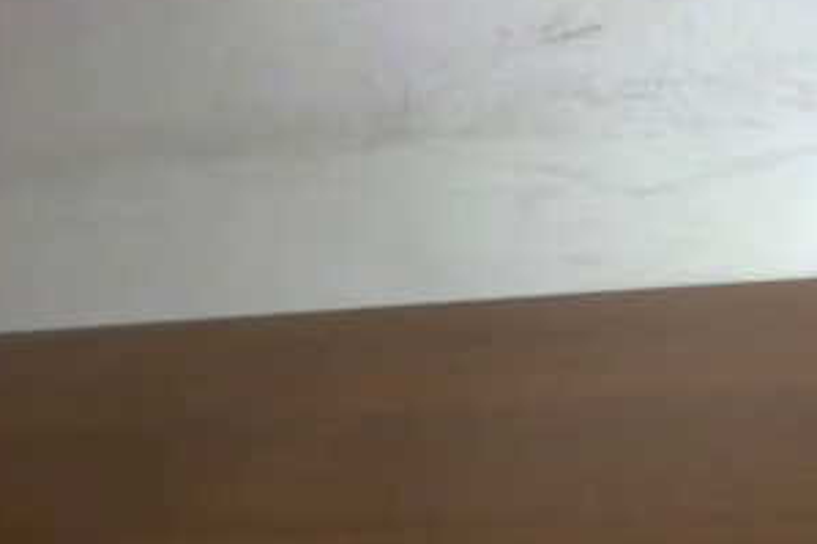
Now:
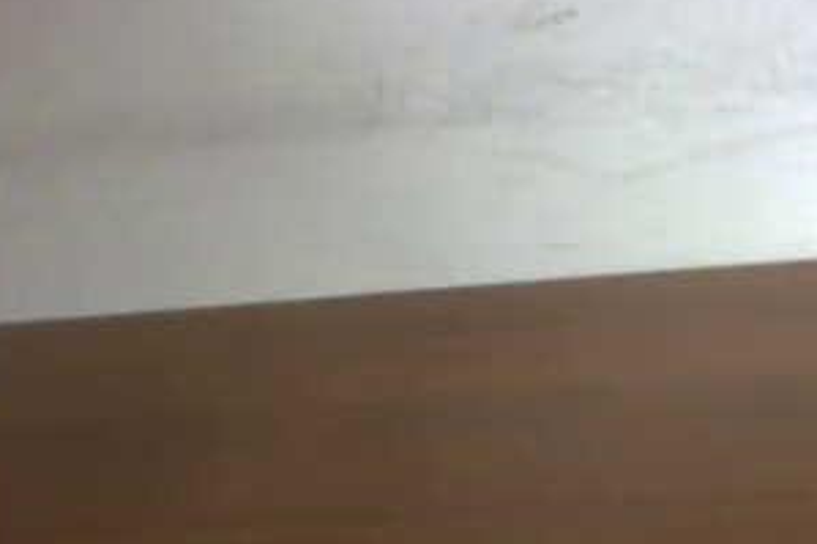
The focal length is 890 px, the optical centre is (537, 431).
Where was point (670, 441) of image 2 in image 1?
[694, 455]
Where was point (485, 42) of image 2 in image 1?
[511, 55]
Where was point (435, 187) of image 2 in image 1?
[460, 199]
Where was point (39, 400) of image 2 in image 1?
[61, 406]
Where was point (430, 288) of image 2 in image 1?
[452, 301]
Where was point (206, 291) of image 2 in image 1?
[229, 301]
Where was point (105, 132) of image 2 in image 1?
[133, 142]
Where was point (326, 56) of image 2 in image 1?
[353, 68]
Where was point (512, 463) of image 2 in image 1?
[533, 474]
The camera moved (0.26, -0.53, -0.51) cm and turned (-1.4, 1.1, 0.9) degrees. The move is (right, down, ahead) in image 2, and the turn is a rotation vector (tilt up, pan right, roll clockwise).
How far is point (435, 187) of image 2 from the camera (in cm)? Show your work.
Match in image 1: (460, 199)
Lens distortion: small
Without the rotation = (460, 199) rotated by (1.4, -1.1, -0.9) degrees = (438, 177)
Disparity in y = 177 - 187 = -10 px
Pixels from centre = 177 - 431 = -254 px
Depth = (focal length × move down - pixels from centre × move ahead) / disparity = (890 × (-0.53) - (-254) × (-0.51)) / (-10) = (-471.7 - 129.54) / (-10) = -601.24 / (-10) = 60.1 cm
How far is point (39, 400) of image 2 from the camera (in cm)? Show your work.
Match in image 1: (61, 406)
Lens distortion: small
Without the rotation = (61, 406) rotated by (1.4, -1.1, -0.9) degrees = (38, 392)
Disparity in y = 392 - 400 = -8 px, too small to triangulate
Depth by eye ≈ 56.1 cm
